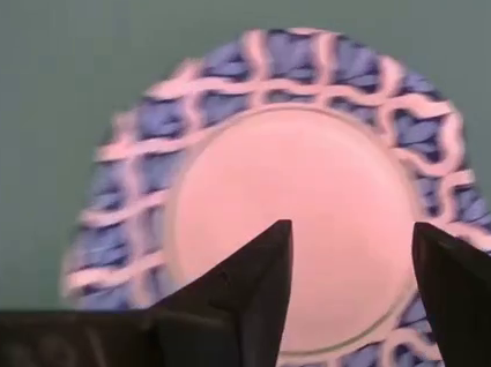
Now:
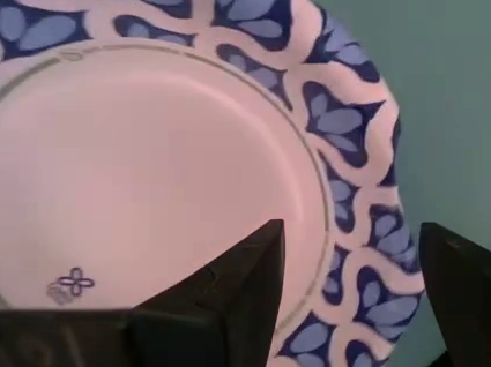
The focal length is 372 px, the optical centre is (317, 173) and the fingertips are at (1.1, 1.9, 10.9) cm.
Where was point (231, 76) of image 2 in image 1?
[334, 118]
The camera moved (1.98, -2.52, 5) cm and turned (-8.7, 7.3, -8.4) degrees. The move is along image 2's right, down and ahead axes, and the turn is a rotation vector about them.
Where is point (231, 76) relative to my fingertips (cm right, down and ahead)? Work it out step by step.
Match in image 1: (334, 118)
Lens distortion: small
With the camera's turn undone = (334, 118) rotated by (8.7, -7.3, 8.4) degrees = (299, 58)
Parallax in x = 299 − 231 = 68 px
Pixels from centre = 299 − 317 = -18 px
Depth = (focal length × move right − pixels from centre × move ahead) / parallax = (372 × 1.98 − (-18) × 5) / 68 = (736.56 − (-90)) / 68 = 826.56 / 68 = 12.2 cm
Right of the camera = (x − centre x) × depth / focal length = (231 − 317) × 12.2 / 372 = -2.8 cm
Down from the camera = (y − centre y) × depth / focal length = (76 − 173) × 12.2 / 372 = -3.2 cm
Offset = (right, down, depth) − fingertips = (-2.8, -3.2, 12.2) − (1.1, 1.9, 10.9) = (-3.9, -5.1, 1.3) cm
Between the fingers? no
